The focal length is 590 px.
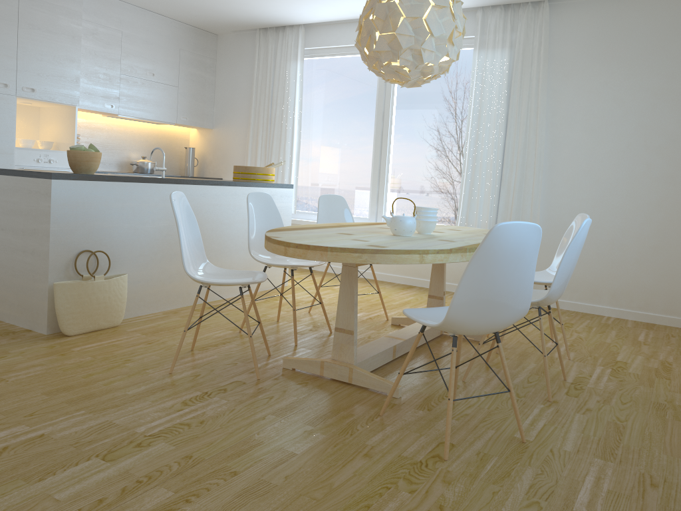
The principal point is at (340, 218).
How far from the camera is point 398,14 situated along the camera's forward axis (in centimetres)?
315

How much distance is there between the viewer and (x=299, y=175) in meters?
6.77

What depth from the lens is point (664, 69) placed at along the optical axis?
15.7 ft

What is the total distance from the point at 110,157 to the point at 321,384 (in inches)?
182

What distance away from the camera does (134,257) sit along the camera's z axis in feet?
12.9

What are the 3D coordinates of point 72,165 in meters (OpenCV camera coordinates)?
(-1.67, -0.33, 3.67)

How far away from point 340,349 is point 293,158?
3896mm

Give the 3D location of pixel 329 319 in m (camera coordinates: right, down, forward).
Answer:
(-0.08, 0.74, 4.28)

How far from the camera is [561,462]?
2228 mm

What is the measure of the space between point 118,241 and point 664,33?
14.8ft

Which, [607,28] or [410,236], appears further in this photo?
[607,28]

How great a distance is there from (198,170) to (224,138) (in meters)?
0.58

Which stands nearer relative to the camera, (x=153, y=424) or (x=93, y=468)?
(x=93, y=468)

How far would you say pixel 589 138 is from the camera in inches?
201

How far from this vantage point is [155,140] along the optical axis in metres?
7.04

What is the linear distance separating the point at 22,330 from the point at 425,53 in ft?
9.35

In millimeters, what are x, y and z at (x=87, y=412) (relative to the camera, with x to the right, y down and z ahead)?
(-1034, 791, 2404)

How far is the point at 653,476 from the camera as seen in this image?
2.16 metres

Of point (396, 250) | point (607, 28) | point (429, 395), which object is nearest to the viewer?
point (396, 250)

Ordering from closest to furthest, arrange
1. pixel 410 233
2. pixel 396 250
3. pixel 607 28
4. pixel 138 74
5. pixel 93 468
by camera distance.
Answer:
pixel 93 468, pixel 396 250, pixel 410 233, pixel 607 28, pixel 138 74

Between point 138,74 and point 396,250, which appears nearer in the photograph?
point 396,250

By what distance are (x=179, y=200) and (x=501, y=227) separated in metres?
1.73

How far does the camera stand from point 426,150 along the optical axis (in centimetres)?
597
